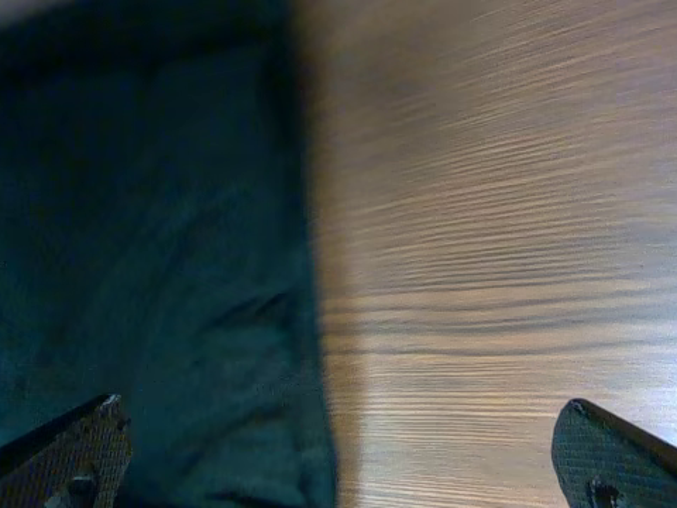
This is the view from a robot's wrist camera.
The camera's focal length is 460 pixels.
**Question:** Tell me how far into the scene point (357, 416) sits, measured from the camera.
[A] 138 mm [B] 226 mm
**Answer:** [B]

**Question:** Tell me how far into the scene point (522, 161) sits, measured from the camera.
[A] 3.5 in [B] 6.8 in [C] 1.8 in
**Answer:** [B]

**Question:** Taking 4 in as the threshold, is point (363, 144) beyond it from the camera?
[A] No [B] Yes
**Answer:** [B]

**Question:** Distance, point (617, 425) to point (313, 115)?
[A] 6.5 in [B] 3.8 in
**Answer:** [A]

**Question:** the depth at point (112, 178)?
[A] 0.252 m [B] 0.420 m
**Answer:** [A]

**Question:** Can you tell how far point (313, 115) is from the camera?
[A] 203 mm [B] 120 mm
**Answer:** [A]

